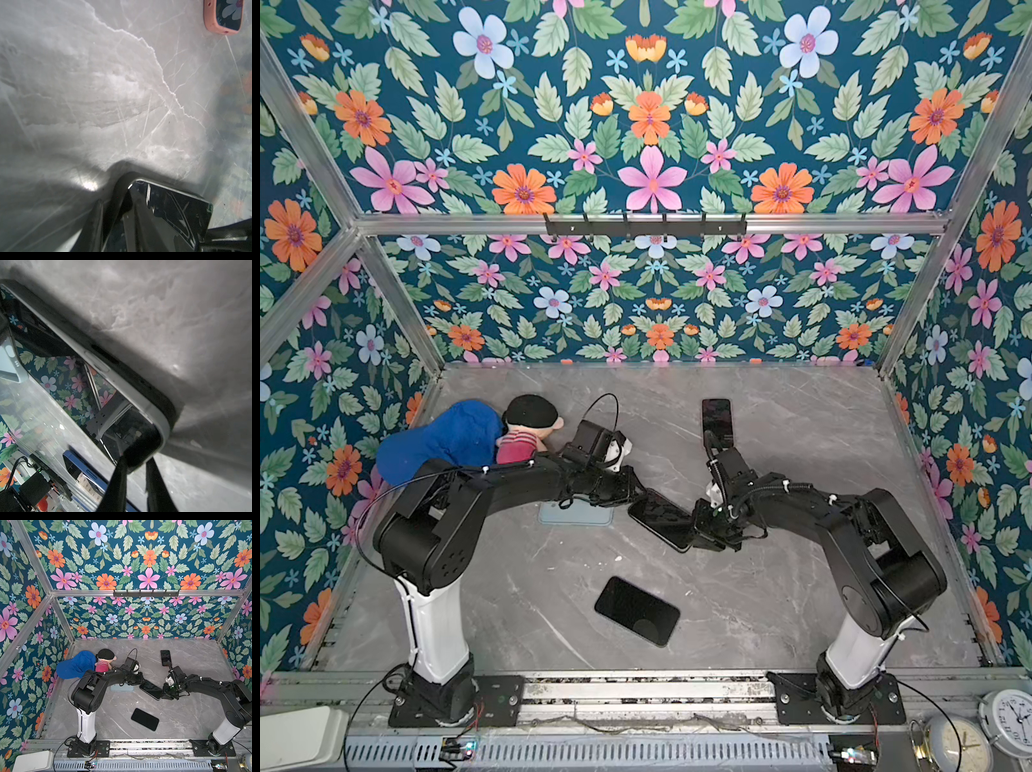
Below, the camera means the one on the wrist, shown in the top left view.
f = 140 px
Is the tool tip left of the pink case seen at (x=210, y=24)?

Yes.

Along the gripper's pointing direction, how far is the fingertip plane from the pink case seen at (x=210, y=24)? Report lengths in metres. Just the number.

0.108

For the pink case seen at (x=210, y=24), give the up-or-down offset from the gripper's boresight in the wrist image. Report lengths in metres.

0.112 up

